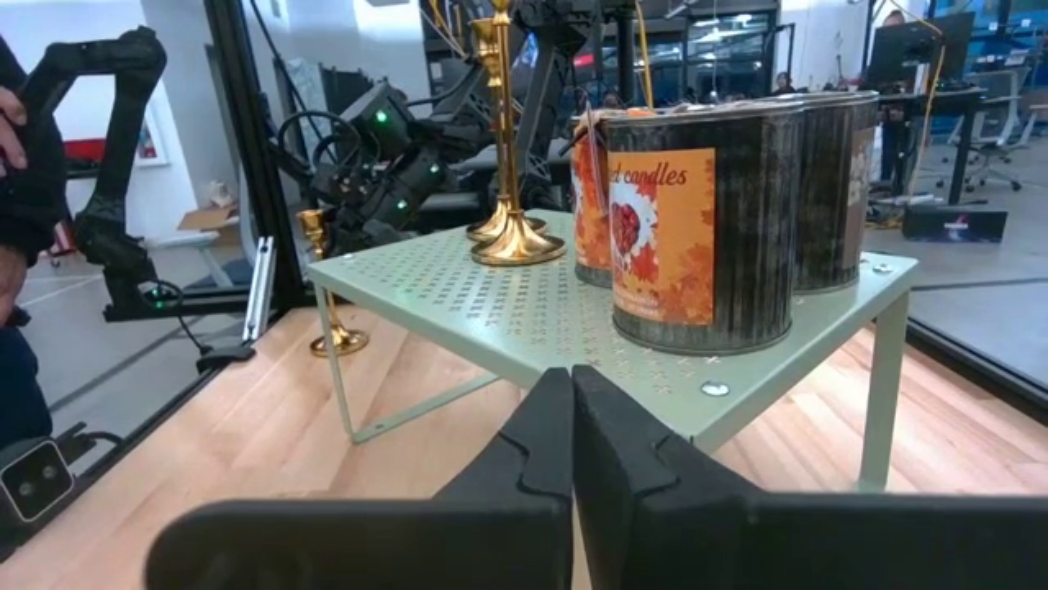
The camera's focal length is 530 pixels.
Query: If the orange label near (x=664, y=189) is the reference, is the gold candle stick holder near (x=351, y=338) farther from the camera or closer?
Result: Farther.
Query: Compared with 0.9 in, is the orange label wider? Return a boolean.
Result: True
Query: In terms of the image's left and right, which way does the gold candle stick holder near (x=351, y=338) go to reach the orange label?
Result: Right.
